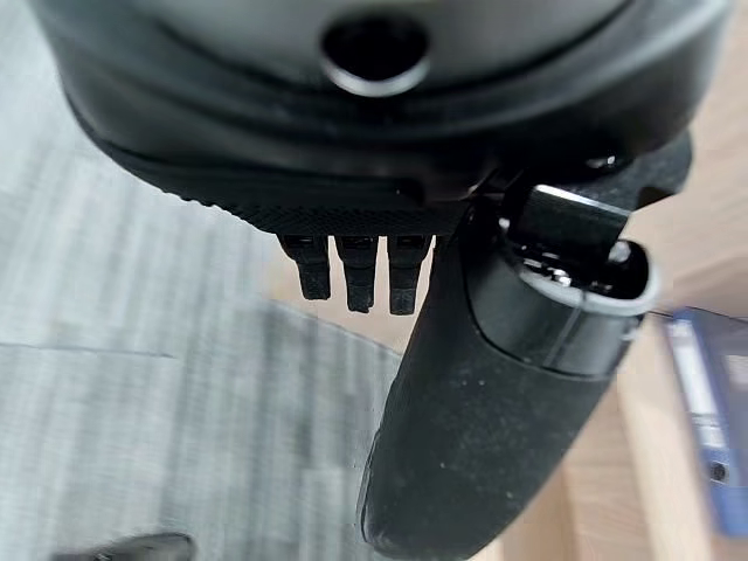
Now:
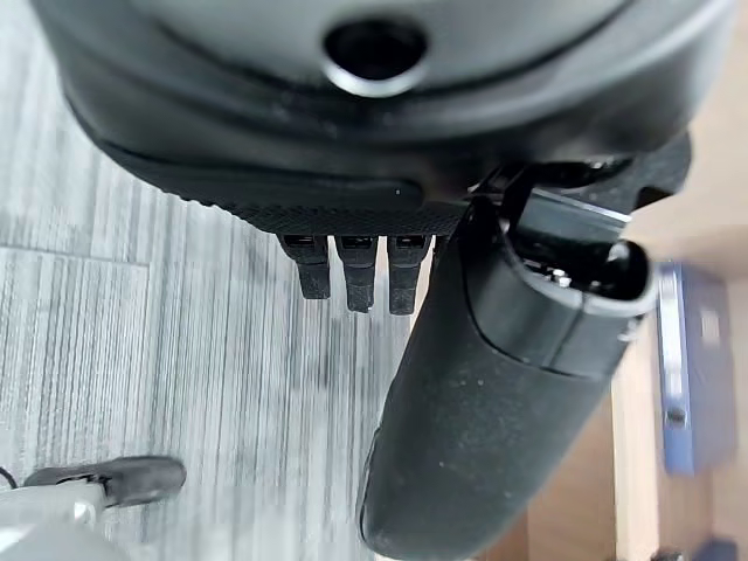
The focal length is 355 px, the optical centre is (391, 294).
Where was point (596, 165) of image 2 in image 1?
on the gripper
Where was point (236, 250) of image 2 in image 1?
[253, 337]
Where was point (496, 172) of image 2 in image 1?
on the gripper
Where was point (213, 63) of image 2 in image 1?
on the gripper
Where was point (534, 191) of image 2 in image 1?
on the gripper
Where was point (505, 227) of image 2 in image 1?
on the gripper
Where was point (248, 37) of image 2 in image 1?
on the gripper
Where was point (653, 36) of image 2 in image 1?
on the gripper
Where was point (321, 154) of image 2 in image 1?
on the gripper
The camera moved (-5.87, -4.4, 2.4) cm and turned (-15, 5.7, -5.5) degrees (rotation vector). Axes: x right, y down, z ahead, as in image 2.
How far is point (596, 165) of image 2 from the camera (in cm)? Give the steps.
In image 1: it moves with the camera, so can't triangulate
Depth: about 5.6 cm
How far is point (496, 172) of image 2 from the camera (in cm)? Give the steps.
In image 1: it moves with the camera, so can't triangulate
Depth: about 5.8 cm
